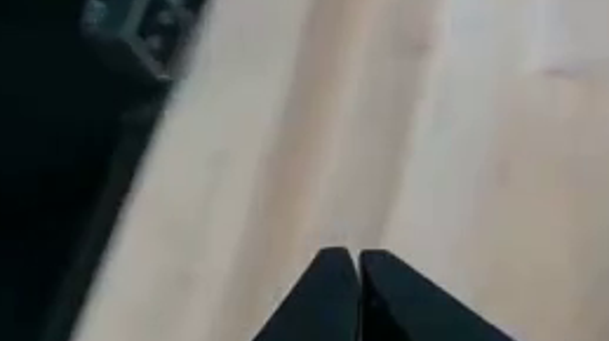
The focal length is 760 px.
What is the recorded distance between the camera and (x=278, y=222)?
371 mm

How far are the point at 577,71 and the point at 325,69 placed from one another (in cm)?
12.9

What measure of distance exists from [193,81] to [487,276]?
0.675ft

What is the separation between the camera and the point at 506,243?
1.090 ft

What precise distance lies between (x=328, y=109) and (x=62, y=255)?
16.3cm

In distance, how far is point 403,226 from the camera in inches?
13.80

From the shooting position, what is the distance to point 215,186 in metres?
0.393

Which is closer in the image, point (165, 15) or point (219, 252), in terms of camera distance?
point (219, 252)

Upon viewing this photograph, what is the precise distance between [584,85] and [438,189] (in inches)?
3.40

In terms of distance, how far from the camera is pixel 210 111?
423 mm

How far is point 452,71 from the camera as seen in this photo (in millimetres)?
391

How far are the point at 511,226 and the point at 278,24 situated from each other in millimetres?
187

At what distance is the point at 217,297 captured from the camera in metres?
0.357

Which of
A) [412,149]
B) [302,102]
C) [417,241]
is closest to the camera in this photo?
[417,241]

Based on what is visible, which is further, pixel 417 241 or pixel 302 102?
pixel 302 102

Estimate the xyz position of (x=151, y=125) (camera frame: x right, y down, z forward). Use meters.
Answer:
(-0.086, -0.025, 0.428)

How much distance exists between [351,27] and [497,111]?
0.334ft

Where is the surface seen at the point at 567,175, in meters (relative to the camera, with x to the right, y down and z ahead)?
(0.117, 0.002, 0.341)

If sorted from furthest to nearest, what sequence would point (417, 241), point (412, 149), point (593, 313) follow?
point (412, 149) → point (417, 241) → point (593, 313)

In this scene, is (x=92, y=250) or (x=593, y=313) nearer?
(x=593, y=313)

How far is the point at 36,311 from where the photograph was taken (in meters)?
0.406

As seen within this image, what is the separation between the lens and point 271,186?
0.383 meters

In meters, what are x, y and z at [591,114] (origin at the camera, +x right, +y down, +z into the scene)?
(0.133, -0.026, 0.355)
